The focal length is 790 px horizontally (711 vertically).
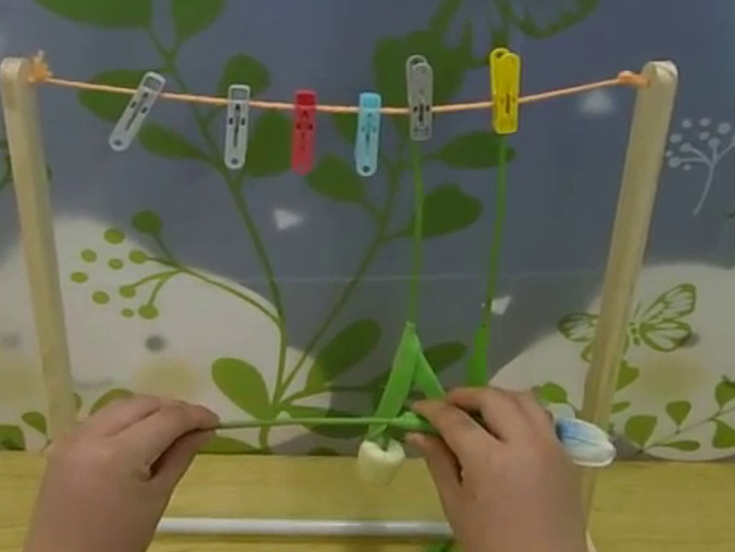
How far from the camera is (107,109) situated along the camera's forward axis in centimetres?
56.5

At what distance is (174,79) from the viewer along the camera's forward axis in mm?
551

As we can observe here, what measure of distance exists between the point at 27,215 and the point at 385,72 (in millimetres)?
265

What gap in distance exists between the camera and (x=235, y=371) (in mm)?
723

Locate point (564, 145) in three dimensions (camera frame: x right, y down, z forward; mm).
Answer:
(151, -113, 618)

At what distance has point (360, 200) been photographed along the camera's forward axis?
616 mm

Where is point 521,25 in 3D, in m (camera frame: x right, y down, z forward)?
(0.105, -0.191, 0.542)

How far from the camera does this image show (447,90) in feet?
1.852

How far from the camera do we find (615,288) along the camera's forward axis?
1.839 ft

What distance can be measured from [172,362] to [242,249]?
0.162 meters

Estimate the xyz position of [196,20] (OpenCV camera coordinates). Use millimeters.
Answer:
(-119, -198, 533)

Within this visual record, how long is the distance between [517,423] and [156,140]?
0.340m

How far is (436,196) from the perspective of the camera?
620mm

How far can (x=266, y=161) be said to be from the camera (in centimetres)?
60.1

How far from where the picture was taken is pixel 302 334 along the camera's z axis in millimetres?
699
